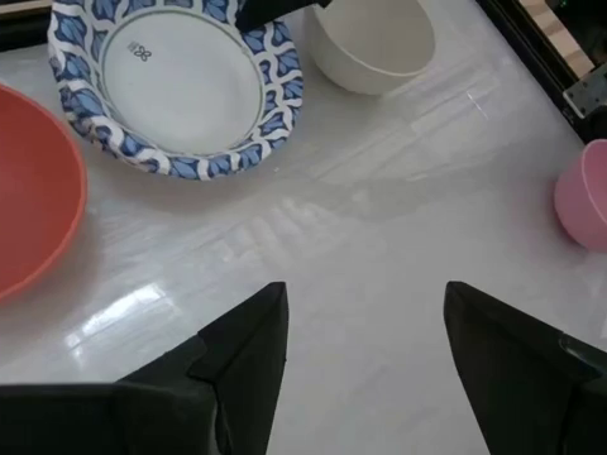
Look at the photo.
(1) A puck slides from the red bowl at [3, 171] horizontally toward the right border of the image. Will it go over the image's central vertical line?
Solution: yes
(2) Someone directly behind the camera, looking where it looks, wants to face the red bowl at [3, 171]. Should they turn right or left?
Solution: left
